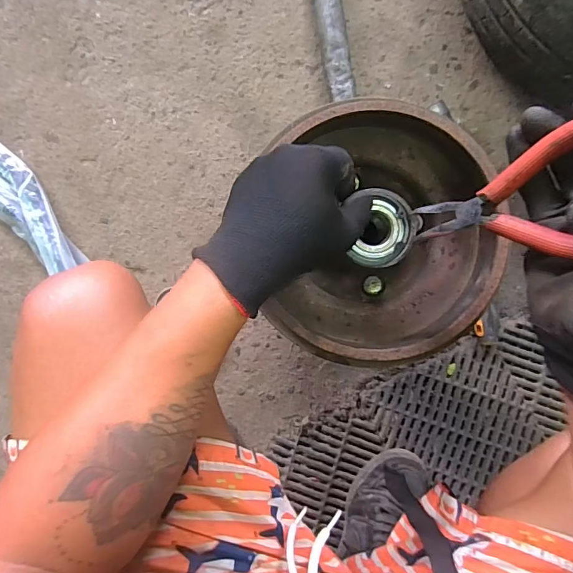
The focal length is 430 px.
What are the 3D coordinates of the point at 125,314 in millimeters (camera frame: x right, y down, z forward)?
(-120, 20, 308)

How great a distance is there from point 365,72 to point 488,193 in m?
0.423

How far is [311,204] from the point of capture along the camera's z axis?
28.0 centimetres

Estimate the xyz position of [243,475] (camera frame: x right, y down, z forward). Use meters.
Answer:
(-0.036, 0.148, 0.350)

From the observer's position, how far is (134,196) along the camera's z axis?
2.057 feet

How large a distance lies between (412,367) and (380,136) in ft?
1.184

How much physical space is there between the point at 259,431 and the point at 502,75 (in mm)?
626

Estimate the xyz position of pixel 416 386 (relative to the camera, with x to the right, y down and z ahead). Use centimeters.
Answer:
(17.9, 13.7, 63.8)

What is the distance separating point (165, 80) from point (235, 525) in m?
0.592

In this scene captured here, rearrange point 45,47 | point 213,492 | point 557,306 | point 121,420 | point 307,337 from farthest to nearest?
1. point 45,47
2. point 307,337
3. point 213,492
4. point 557,306
5. point 121,420

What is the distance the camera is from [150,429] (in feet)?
0.809

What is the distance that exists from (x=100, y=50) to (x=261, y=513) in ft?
2.178

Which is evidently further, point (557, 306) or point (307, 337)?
point (307, 337)

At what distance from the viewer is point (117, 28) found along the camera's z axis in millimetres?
610

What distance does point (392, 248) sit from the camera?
0.371 meters

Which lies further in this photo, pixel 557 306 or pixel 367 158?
pixel 367 158

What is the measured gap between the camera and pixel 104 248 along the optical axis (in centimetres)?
62.8

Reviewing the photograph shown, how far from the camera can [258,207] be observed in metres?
0.275

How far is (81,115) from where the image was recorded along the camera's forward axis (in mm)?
613

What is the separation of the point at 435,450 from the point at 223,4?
2.402 ft

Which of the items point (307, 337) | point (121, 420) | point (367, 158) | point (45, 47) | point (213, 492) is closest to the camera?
point (121, 420)

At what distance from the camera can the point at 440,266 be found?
0.414 metres

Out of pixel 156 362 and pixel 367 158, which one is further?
pixel 367 158
